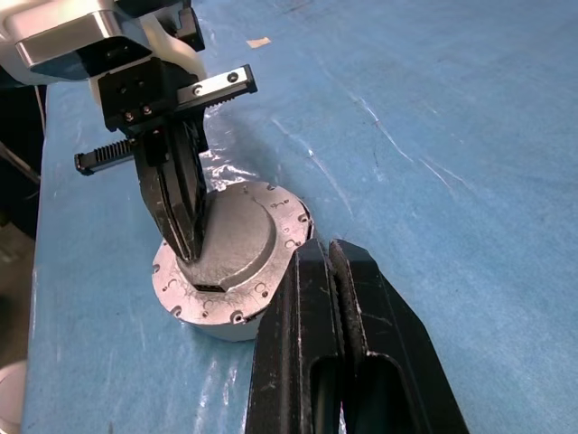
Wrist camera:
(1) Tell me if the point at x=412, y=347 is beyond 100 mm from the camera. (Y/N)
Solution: N
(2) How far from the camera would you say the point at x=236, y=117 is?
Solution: 350 mm
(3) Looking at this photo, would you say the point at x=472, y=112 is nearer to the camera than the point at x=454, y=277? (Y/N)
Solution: N
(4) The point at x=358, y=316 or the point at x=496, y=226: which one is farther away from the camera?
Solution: the point at x=496, y=226
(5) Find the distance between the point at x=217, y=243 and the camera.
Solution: 190 mm
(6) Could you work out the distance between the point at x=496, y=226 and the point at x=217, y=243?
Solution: 162 mm
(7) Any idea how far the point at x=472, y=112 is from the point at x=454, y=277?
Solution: 146 mm
